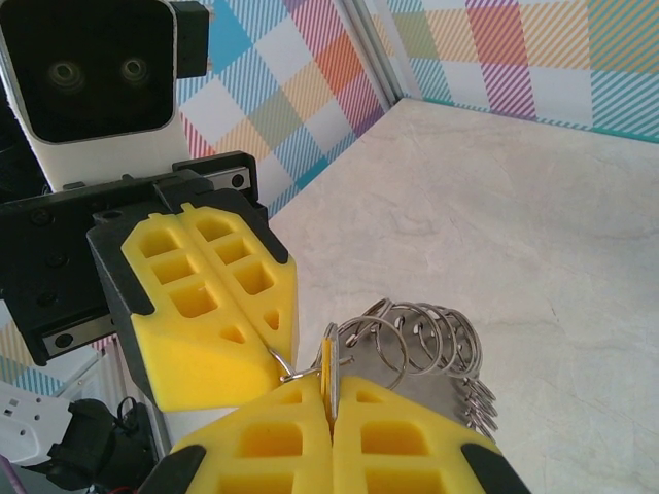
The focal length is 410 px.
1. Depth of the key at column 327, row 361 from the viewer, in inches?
3.4 inches.
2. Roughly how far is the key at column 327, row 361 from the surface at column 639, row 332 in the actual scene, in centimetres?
40.9 centimetres.
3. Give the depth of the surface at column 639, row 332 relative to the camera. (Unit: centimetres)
36.9 centimetres.
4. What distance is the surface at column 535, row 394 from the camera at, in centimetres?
37.9 centimetres.
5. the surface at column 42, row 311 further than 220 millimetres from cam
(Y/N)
N.
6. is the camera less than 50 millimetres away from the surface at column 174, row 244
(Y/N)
N.
